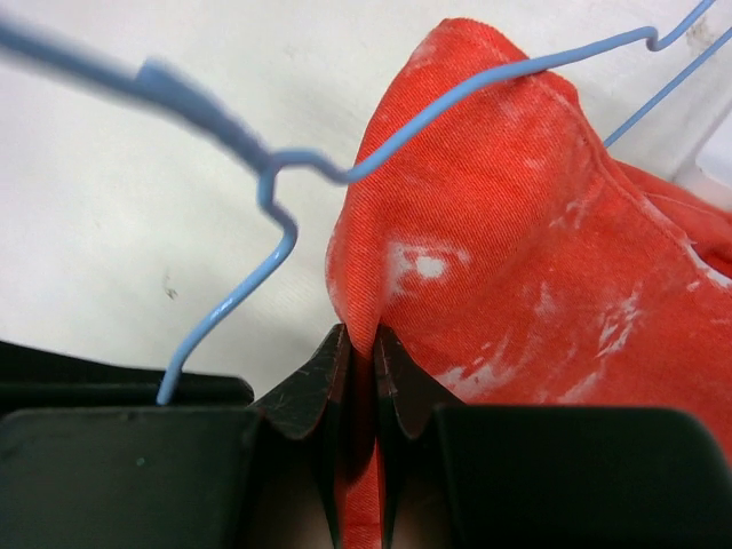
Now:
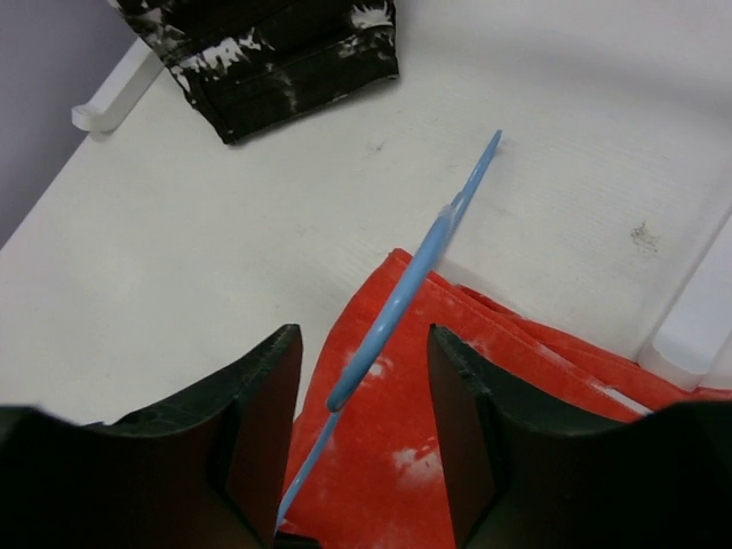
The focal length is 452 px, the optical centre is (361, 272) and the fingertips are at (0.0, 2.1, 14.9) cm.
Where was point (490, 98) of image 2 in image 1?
out of view
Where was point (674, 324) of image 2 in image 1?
[723, 139]
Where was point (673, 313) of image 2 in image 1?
[723, 127]
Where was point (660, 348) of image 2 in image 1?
[703, 166]
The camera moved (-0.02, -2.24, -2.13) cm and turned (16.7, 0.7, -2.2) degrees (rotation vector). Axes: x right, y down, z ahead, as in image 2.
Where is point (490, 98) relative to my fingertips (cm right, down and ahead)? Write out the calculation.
Match in image 1: out of view, so can't triangulate
Depth by eye: about 33.9 cm
Right of the camera = (x - centre x) * depth / focal length = (490 - 361) * 33.9 / 452 = 9.7 cm
Down from the camera = (y - centre y) * depth / focal length = (98 - 272) * 33.9 / 452 = -13.0 cm
Offset = (right, down, depth) - fingertips = (9.7, -13.0, 33.9) - (0.0, 2.1, 14.9) = (9.7, -15.1, 19.0) cm
Would closing now pinch that exact spot? no
